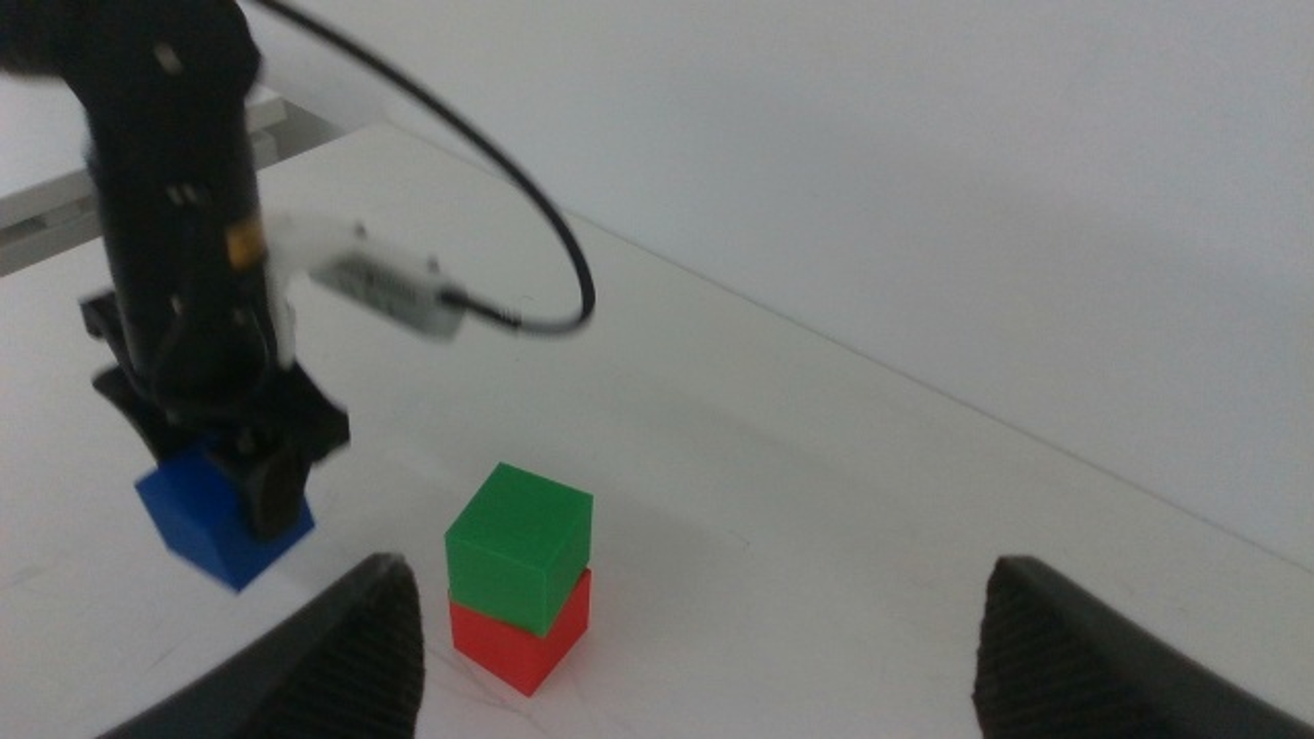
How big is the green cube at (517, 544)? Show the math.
Real span: about 7.0 cm
Edge pixels: (490, 616), (543, 479)
Span in the image = sqrt((543 - 490)^2 + (616 - 479)^2) = 147 px
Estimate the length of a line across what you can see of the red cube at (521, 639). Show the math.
Real span: about 6.4 cm
Edge pixels: (462, 652), (587, 626)
Span in the image = sqrt((587 - 462)^2 + (652 - 626)^2) = 128 px
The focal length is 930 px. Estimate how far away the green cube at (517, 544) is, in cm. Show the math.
Distance = focal length * real span / span in the image = 930 * 7.0 / 147 = 44.3 cm
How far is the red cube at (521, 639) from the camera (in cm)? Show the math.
Distance = focal length * real span / span in the image = 930 * 6.4 / 128 = 46.5 cm
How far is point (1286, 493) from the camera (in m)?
0.564
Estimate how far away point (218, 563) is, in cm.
41.2
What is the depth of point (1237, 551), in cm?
58.4
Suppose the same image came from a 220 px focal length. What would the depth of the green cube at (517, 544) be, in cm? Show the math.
Distance = focal length * real span / span in the image = 220 * 7.0 / 147 = 10.5 cm
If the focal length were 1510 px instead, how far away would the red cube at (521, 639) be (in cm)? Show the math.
Distance = focal length * real span / span in the image = 1510 * 6.4 / 128 = 75.5 cm
